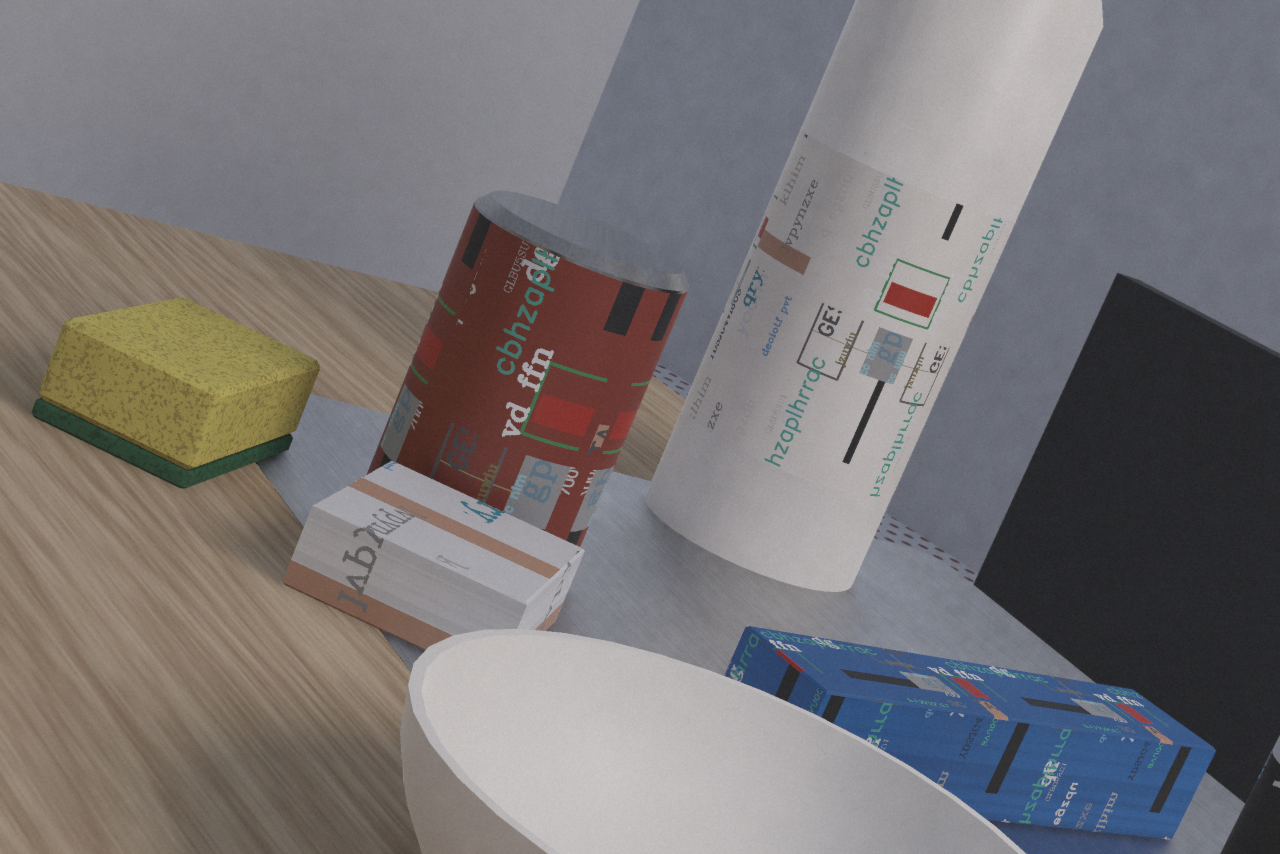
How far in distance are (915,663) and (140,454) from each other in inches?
9.61

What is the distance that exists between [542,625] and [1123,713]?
0.643ft

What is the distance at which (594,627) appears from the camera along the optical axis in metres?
0.76

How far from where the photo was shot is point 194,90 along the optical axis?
1135mm

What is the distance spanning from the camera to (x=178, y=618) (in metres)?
0.63

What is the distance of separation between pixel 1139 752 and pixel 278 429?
0.970ft

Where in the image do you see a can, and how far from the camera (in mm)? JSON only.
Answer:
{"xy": [534, 361], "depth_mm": 747}

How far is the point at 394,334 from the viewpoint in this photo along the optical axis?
103.4 centimetres

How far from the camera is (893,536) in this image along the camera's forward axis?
507.9 centimetres

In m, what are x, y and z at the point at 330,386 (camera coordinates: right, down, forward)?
(-0.117, -0.015, 0.912)

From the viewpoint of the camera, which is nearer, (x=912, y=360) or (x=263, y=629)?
(x=263, y=629)

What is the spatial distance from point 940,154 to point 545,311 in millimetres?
193

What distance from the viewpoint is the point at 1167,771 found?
776 mm

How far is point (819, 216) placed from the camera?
0.88 metres

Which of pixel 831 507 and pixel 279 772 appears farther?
pixel 831 507

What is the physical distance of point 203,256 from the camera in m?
1.03

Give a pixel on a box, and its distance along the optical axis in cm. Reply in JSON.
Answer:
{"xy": [429, 560], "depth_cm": 67.8}

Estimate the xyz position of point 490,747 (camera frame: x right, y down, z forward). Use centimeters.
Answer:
(-3.5, 7.4, 56.1)

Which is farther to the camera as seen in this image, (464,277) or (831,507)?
(831,507)
